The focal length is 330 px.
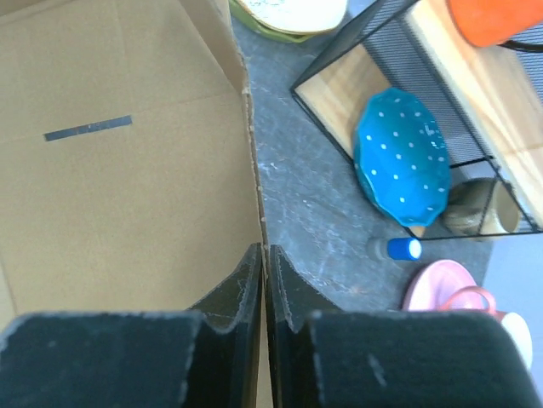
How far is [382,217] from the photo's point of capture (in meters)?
0.47

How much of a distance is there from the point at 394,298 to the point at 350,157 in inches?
8.17

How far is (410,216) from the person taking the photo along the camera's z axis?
0.46 meters

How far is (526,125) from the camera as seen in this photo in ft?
1.24

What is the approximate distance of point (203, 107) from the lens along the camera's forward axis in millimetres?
158

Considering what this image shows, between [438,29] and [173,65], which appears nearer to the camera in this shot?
[173,65]

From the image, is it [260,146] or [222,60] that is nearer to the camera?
[222,60]

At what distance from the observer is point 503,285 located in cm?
60.4

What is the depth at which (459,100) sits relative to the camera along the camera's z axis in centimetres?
31.5

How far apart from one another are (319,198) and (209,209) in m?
0.27

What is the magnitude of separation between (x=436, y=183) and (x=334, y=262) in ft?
0.71

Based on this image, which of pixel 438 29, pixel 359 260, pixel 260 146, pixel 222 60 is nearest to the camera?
pixel 222 60

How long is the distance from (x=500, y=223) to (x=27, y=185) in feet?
1.86

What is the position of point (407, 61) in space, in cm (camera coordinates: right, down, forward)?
(19.8, -20.7, 48.2)

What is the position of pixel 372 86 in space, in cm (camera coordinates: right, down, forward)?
(14.5, -16.9, 47.9)

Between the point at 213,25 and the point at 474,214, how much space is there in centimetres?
46.3

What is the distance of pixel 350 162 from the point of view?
1.478 feet

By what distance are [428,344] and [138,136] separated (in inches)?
6.59

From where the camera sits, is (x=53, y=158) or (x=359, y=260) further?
(x=359, y=260)

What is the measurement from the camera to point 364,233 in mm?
450

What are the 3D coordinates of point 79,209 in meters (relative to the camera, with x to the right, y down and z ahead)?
(-0.107, 0.003, 0.183)

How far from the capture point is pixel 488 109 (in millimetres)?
332

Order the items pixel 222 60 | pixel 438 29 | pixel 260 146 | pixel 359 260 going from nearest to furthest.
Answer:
1. pixel 222 60
2. pixel 438 29
3. pixel 260 146
4. pixel 359 260
